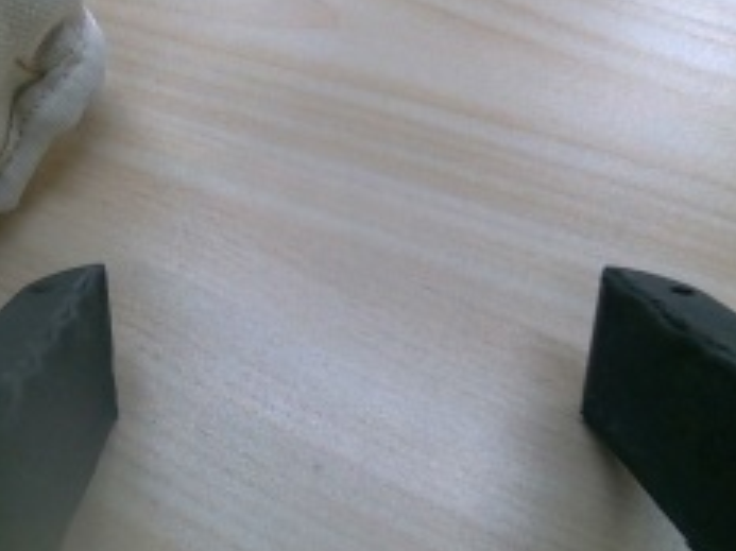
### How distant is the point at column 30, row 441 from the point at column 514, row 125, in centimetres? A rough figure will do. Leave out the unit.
11

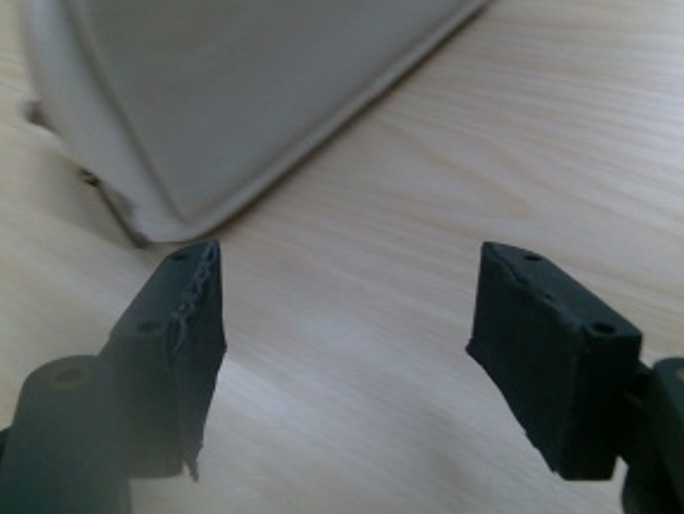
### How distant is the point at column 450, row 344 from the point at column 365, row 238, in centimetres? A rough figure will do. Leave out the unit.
5

